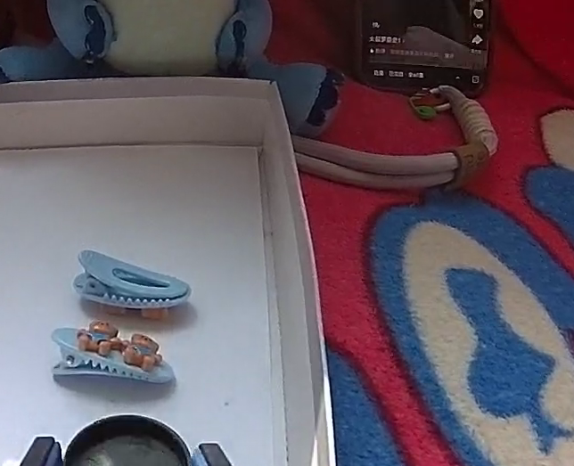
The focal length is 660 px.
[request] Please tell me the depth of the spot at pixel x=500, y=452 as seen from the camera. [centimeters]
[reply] 19.9 cm
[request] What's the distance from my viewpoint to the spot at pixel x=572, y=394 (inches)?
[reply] 8.5 in
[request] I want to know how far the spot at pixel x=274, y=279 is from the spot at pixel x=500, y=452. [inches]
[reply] 3.9 in
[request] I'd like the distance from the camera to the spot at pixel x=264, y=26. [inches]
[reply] 11.0 in
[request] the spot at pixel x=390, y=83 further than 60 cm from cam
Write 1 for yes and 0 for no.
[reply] 0
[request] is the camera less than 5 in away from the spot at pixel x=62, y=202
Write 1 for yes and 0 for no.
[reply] 0
